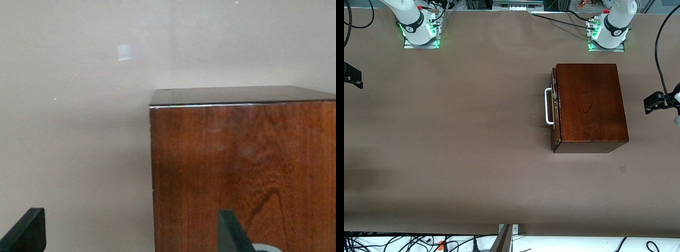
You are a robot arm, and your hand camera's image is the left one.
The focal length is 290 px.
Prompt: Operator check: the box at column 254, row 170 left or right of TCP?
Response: right

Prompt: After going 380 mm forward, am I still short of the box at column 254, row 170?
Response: Nope.

